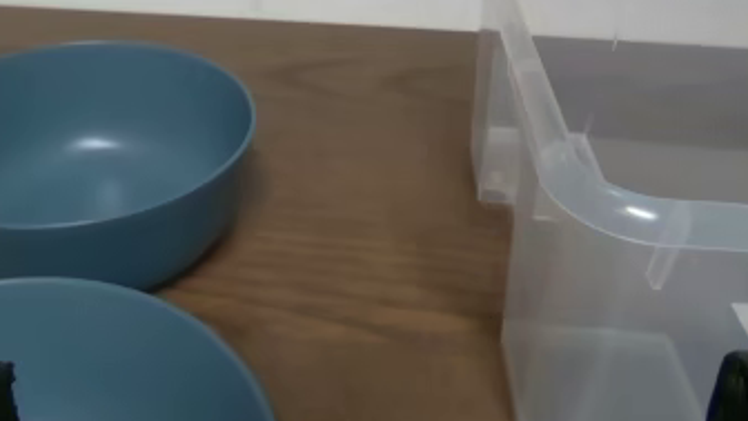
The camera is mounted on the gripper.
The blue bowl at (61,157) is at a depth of 40.1 cm.
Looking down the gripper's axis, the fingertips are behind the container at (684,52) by 34.8 cm.
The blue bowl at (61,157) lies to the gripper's left.
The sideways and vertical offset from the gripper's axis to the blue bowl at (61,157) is 16.1 cm to the left and 11.3 cm down.
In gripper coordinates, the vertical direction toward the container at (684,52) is down.
